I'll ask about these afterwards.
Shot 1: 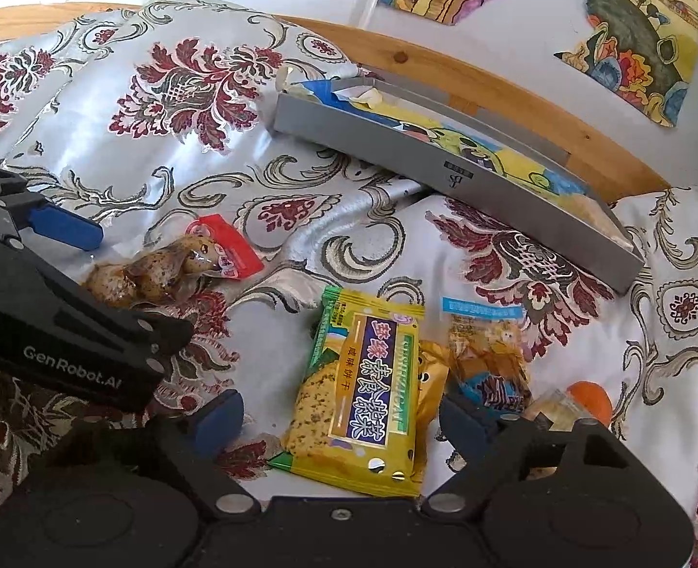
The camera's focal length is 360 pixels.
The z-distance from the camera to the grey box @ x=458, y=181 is twenty-seven centimetres.
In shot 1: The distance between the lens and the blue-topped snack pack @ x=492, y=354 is nineteen centimetres.
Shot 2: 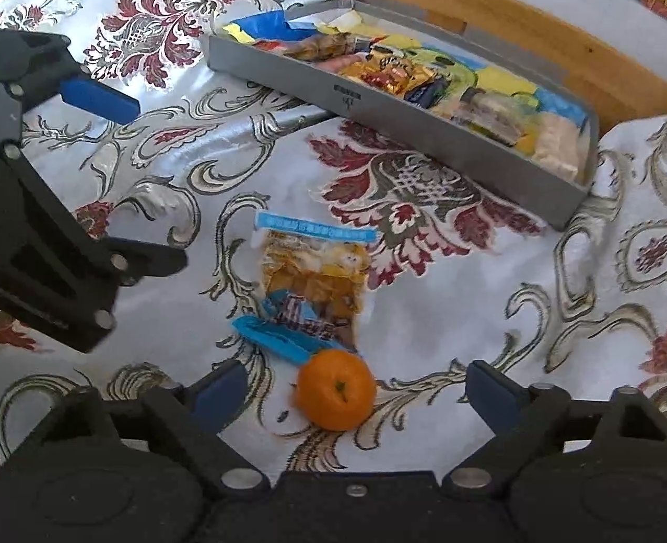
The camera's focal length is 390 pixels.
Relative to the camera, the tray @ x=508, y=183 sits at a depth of twenty-four centimetres.
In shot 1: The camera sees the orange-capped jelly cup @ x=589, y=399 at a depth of seventeen centimetres.
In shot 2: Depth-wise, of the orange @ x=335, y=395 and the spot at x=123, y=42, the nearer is the orange @ x=335, y=395.
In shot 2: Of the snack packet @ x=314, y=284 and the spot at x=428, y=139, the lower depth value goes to the snack packet @ x=314, y=284.
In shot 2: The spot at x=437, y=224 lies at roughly twenty-three centimetres from the camera.
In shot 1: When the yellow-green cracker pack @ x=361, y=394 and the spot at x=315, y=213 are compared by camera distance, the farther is the spot at x=315, y=213.
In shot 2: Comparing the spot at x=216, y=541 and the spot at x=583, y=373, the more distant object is the spot at x=583, y=373.
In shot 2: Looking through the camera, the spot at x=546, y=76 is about thirty-seven centimetres away.
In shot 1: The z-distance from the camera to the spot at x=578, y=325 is twenty-one centimetres.
